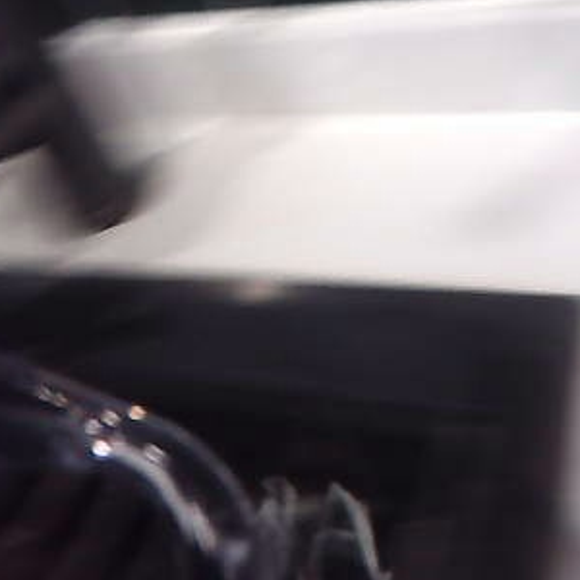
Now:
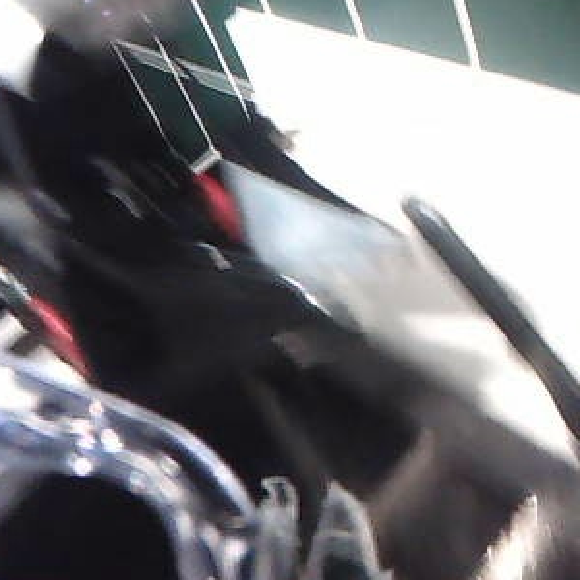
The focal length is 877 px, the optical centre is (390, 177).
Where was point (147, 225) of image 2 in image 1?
out of view
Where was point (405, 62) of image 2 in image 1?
out of view
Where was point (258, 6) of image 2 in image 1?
out of view
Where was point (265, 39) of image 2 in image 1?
out of view
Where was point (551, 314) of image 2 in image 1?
out of view
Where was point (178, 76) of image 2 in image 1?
out of view
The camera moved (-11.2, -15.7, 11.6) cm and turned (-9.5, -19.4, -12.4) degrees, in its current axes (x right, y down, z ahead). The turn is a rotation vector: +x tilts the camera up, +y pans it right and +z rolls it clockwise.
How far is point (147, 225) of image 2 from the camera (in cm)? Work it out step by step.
Same point in image 1: out of view, so can't triangulate
Estimated depth ≈ 28.5 cm
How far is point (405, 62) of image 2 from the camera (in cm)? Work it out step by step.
Same point in image 1: out of view, so can't triangulate
Estimated depth ≈ 45.7 cm
